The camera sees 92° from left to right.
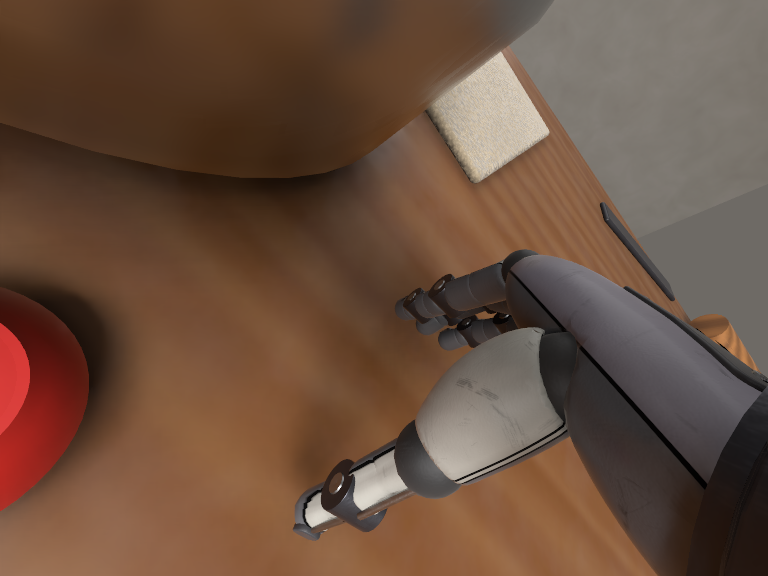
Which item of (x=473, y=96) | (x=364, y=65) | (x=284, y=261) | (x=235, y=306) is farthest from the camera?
(x=473, y=96)

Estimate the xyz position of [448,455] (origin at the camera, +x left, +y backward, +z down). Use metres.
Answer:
(-0.014, -0.081, 0.037)

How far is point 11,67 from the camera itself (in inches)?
3.45

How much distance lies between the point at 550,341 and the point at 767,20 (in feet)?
16.310

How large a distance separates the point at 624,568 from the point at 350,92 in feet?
1.152

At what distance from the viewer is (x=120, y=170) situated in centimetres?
13.8

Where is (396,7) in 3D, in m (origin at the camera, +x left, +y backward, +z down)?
(-0.003, -0.092, -0.069)

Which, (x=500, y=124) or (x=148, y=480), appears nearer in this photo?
(x=148, y=480)

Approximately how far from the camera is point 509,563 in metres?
0.193

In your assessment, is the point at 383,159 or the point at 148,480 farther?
the point at 383,159

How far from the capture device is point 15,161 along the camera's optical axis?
118mm

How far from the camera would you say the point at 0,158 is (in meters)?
0.115

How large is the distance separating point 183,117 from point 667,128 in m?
5.015

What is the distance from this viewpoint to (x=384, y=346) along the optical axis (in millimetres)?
193

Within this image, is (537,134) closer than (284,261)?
No

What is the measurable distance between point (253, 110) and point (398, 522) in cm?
16.8

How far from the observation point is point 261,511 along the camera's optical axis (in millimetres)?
126

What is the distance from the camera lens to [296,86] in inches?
4.26

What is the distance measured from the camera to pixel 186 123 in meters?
0.112

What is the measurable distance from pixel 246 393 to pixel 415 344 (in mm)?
99

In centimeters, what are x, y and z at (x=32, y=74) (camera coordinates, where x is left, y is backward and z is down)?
(8.5, -9.0, -5.2)

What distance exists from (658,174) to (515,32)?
5080 millimetres

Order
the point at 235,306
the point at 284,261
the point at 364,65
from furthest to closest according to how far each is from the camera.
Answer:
the point at 284,261, the point at 235,306, the point at 364,65
